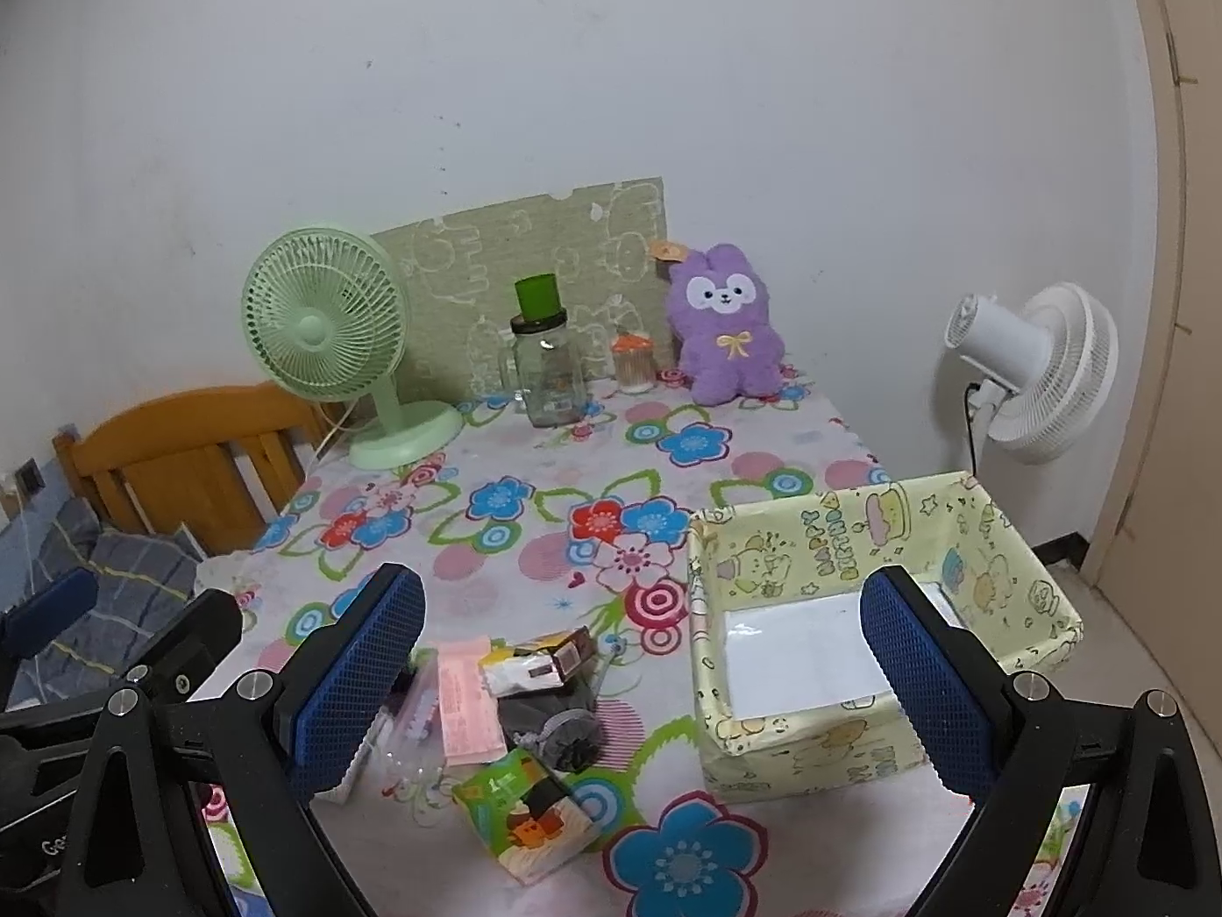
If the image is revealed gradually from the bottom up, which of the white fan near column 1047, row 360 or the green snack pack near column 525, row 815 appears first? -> The green snack pack.
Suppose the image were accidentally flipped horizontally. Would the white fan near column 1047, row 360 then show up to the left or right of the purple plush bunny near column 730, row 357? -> Left.
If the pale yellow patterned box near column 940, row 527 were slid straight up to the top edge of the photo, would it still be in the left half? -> No.
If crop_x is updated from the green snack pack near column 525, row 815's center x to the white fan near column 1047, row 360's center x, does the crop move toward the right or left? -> Right.
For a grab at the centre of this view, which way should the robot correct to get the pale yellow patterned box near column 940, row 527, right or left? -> Right.
